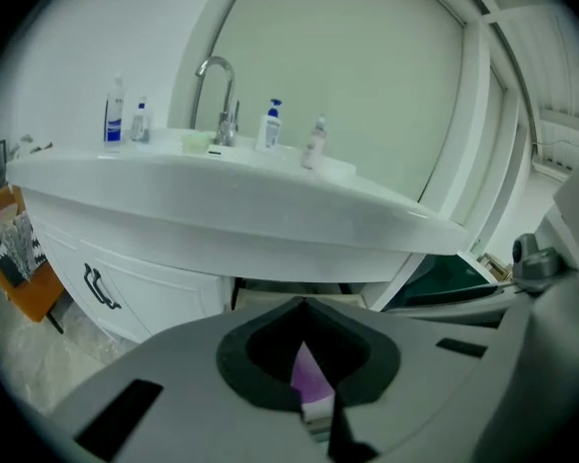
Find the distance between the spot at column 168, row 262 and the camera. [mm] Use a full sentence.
The scene depth at the spot at column 168, row 262 is 163 millimeters.
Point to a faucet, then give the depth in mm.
column 225, row 128, 385 millimeters
